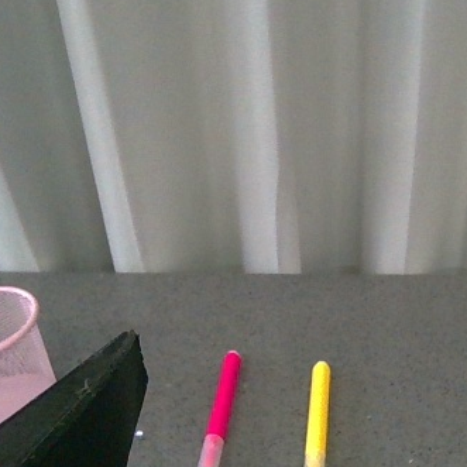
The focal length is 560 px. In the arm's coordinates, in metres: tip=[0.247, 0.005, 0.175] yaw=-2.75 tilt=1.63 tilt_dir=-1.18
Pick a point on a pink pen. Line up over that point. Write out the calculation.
Pink pen: pixel (216, 431)
Spot straight below the gripper: below the picture
Offset right in the picture ≈ -0.098 m
Offset up in the picture ≈ 0.243 m
Picture right, in the arm's axes = (cos(yaw), sin(yaw)) = (cos(-2.75), sin(-2.75)) = (-0.924, -0.382)
Picture up, in the arm's axes = (-sin(yaw), cos(yaw)) = (0.382, -0.924)
Move = offset right · picture right + offset up · picture up = -0.098 · (-0.924, -0.382) + 0.243 · (0.382, -0.924) = (0.183, -0.187) m
New position = tip + move = (0.247, 0.005) + (0.183, -0.187) = (0.430, -0.182) m
Length of the move = √(0.183² + (-0.187)²) = 0.262 m
Lined up before moving (within 0.02 m)? 0.262 ≥ 0.02, so no
